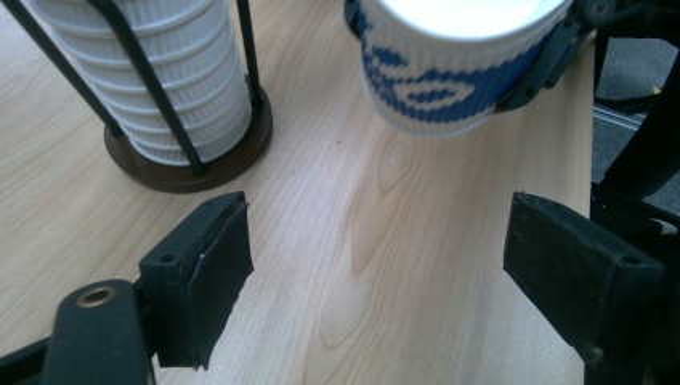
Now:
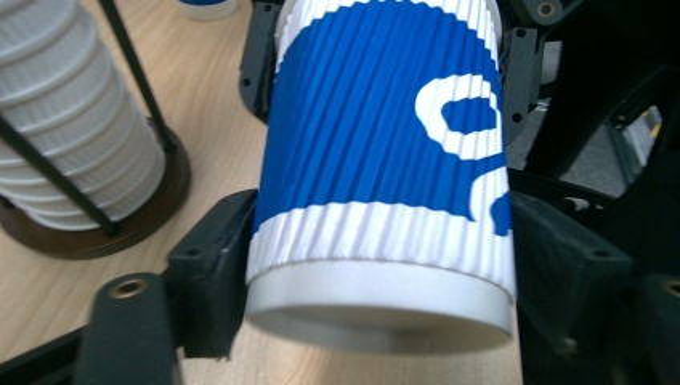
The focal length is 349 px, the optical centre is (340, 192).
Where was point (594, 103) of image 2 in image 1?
out of view
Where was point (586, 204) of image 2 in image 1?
[673, 229]
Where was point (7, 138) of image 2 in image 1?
[138, 65]
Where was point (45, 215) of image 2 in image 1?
[146, 146]
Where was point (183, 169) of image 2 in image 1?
[267, 124]
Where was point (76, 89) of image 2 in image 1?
[197, 28]
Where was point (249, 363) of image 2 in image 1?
[308, 315]
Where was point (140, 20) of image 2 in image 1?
out of view
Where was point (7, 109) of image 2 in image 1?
[142, 38]
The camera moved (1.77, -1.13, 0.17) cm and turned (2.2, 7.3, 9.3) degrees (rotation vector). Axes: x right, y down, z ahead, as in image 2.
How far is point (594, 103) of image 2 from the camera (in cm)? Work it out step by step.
Same point in image 1: out of view, so can't triangulate
Estimated depth ~ 39.5 cm
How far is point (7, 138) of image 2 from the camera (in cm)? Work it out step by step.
Same point in image 1: (138, 65)
Lens distortion: small
Corrected for the turn = (138, 65) rotated by (-2.2, -7.3, -9.3) degrees = (58, 110)
Parallax in x = 58 - 7 = 51 px
Pixels from centre = 58 - 340 = -282 px
Depth = (focal length * move right - pixels from centre * move ahead) / parallax = (349 * 1.77 - (-282) * 0.17) / 51 = (617.73 - (-47.94)) / 51 = 665.67 / 51 = 13.1 cm
